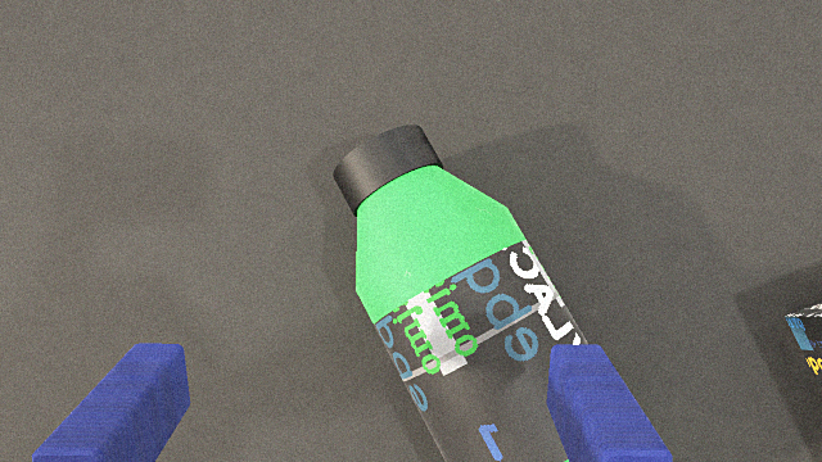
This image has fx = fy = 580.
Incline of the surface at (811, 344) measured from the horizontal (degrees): 90
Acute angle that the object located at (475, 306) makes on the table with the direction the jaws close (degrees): 61
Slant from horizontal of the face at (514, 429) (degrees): 8
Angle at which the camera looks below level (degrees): 80
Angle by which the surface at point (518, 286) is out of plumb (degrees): 53
